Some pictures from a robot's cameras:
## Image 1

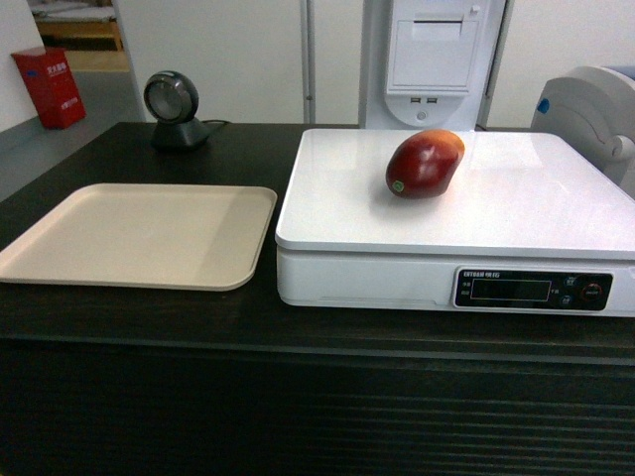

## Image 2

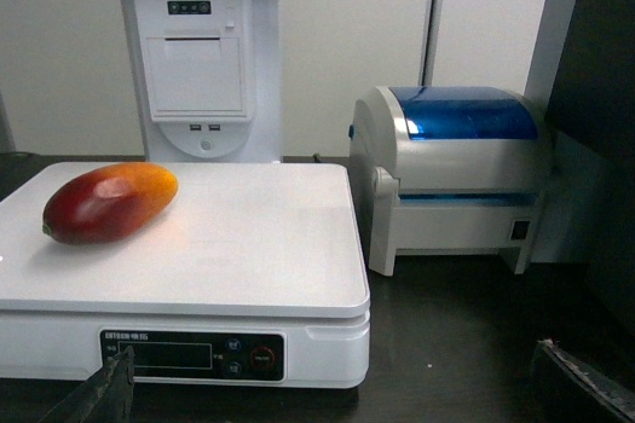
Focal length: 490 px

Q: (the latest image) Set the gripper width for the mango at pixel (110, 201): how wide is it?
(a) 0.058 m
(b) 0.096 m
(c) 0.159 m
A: (a)
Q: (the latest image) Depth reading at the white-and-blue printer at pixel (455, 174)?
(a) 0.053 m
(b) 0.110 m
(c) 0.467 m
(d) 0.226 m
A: (c)
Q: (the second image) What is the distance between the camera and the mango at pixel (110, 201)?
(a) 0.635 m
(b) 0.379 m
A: (b)
